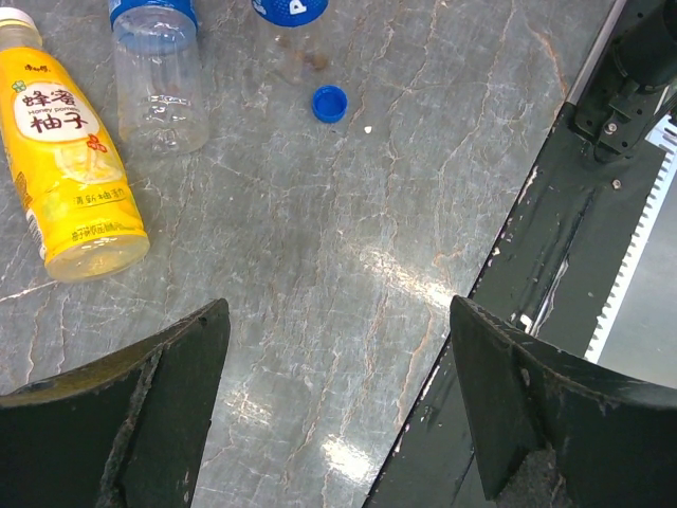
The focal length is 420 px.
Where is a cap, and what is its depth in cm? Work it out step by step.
Position in the image: (330, 100)
Edges: (330, 86), (330, 122)
Size in the image = 122 - 86 = 36 px
Physical size ≈ 3.3 cm
Distance = focal length · physical size / size in the image = 420 · 3.3 / 36 = 38.5 cm
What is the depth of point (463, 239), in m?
0.369
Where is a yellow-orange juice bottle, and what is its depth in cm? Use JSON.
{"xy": [86, 224], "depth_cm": 27.1}
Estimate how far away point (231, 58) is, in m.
0.369
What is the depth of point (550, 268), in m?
0.372
